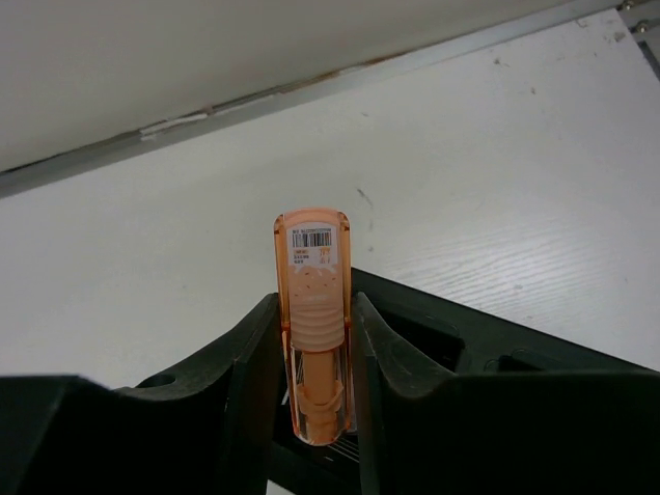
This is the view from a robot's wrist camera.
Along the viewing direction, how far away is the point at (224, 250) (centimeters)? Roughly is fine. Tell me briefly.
38 centimeters, roughly.
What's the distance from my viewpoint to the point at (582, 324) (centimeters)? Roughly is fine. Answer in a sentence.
I'd estimate 29 centimeters.
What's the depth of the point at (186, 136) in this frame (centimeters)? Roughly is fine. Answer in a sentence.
It's about 44 centimeters away.
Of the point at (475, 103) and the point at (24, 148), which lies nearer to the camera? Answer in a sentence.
The point at (475, 103) is nearer.
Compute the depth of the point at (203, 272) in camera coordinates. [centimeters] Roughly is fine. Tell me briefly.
Maybe 37 centimeters.
